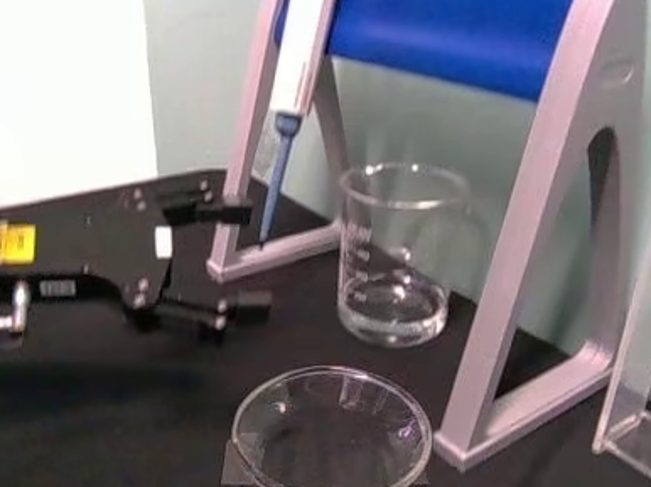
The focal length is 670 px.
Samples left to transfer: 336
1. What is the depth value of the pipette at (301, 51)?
Roughly 473 mm
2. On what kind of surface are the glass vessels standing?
A flat black surface.
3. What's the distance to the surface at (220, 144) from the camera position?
Roughly 924 mm
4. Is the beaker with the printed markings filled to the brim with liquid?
No, it contains only a small amount of clear liquid at the bottom.
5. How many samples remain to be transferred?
There are 336 samples left to transfer.
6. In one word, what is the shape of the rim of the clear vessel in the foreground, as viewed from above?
Round
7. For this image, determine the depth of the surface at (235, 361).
Roughly 479 mm
